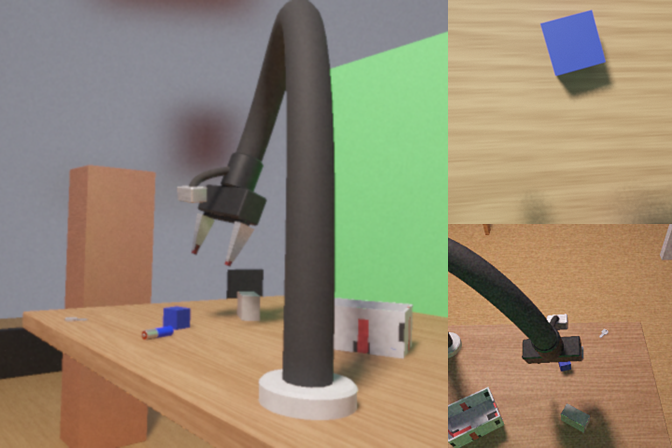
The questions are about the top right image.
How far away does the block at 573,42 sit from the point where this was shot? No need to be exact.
approximately 17 centimeters
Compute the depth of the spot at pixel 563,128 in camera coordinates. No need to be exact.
approximately 21 centimeters
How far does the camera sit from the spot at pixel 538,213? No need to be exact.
approximately 21 centimeters
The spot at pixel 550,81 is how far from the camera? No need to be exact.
approximately 20 centimeters
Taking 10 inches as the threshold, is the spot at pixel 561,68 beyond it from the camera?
no
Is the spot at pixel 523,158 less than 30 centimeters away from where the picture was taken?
yes
